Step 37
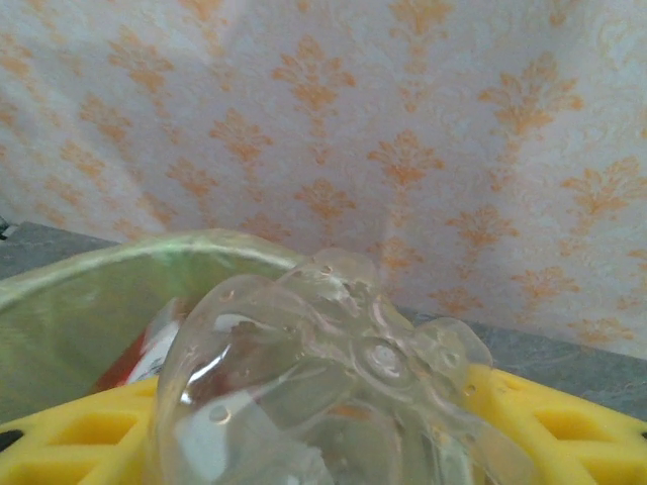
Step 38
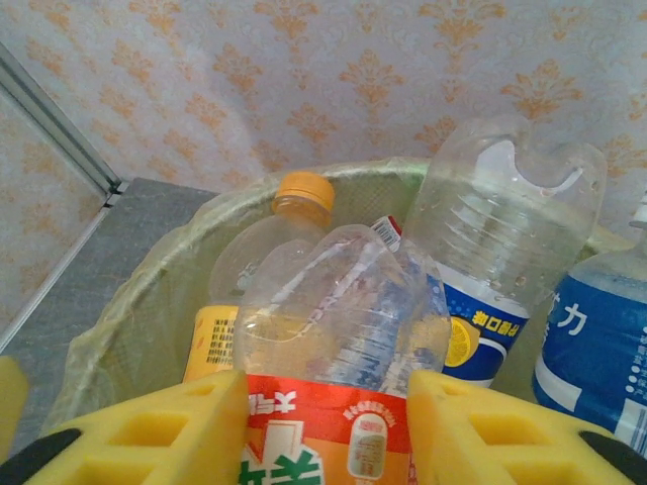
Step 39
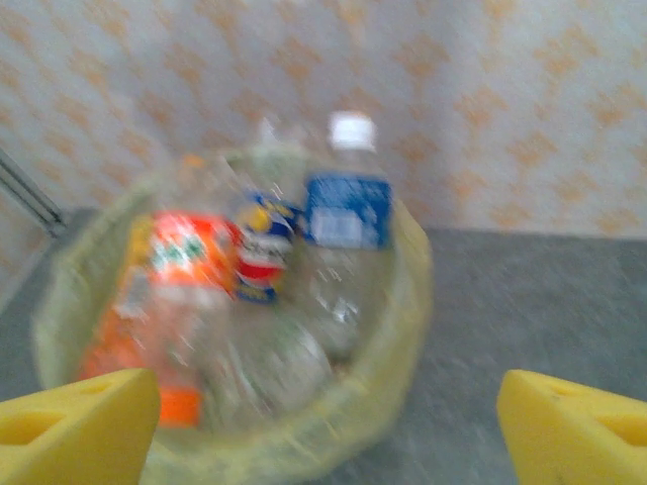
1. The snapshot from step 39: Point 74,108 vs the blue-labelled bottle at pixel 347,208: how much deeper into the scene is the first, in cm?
Roughly 32.1 cm
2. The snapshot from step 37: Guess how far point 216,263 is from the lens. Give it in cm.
Roughly 20.3 cm
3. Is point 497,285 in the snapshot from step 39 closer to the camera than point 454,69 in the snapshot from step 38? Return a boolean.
False
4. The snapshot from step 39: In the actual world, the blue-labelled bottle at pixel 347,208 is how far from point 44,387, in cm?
Roughly 23.1 cm
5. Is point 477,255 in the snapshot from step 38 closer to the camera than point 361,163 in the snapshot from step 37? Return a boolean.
True
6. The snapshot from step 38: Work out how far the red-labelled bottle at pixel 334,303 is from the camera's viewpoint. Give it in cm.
Roughly 10.7 cm
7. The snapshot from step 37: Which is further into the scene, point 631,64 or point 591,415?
Point 631,64
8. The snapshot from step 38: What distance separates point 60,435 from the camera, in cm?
Roughly 6.1 cm
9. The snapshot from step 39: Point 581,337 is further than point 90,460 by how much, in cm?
Roughly 43.1 cm
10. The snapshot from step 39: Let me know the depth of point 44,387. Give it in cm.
Roughly 25.8 cm
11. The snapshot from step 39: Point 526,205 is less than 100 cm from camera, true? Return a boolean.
True
